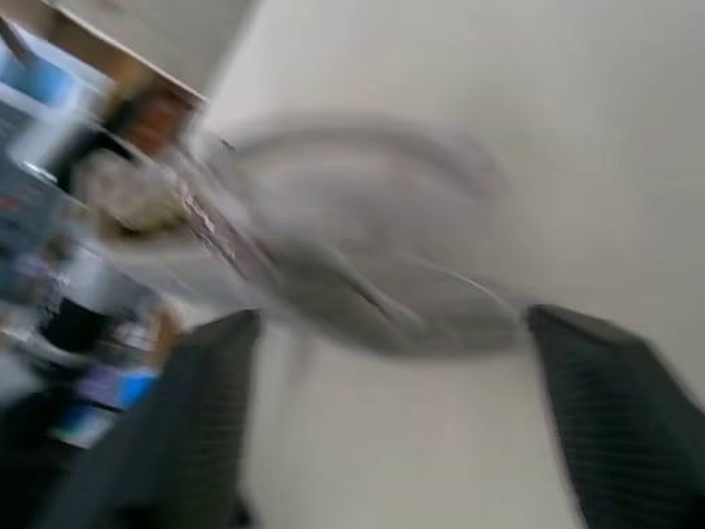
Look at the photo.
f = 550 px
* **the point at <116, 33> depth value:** 94.1 centimeters
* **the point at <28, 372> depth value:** 41.4 centimeters
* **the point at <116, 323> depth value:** 42.1 centimeters
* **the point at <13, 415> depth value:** 39.7 centimeters
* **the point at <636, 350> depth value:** 7.2 centimeters
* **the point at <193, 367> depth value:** 7.1 centimeters
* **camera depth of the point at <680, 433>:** 6.0 centimeters
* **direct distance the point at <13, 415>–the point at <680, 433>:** 45.0 centimeters
